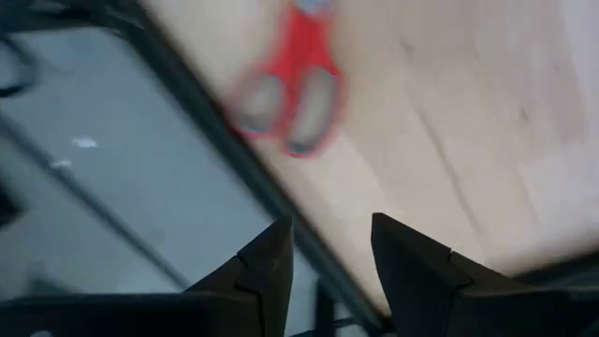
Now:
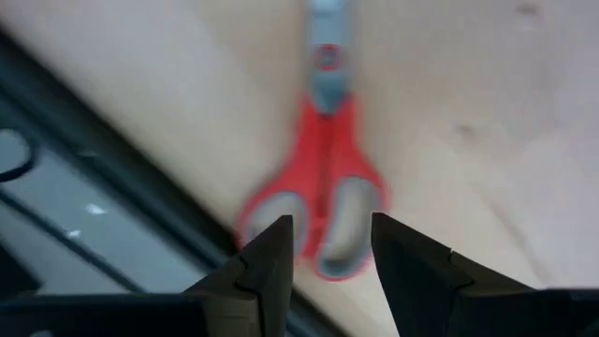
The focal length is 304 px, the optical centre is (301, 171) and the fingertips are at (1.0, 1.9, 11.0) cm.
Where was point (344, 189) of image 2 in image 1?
[315, 86]
